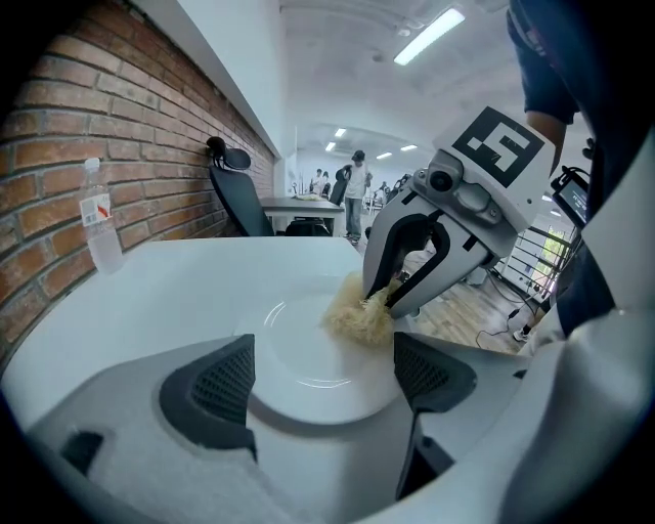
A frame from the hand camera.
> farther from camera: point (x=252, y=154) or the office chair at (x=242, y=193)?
Point (x=252, y=154).
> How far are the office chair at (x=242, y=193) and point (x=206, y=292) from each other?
Roughly 71.9 cm.
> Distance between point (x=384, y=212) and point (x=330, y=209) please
Roughly 102.5 cm.
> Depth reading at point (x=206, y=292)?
Roughly 17.7 cm.
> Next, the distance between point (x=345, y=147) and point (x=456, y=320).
Roughly 407.6 cm.
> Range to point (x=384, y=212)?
Roughly 14.4 cm.
